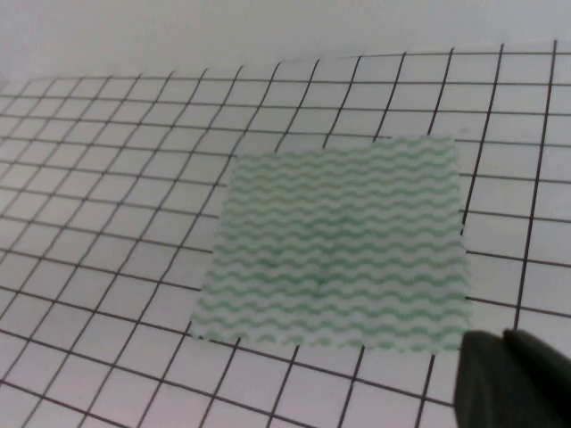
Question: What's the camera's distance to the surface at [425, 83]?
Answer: 54.2 centimeters

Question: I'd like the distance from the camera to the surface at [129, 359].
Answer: 43.7 centimeters

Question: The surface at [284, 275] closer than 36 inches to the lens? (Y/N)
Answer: Y

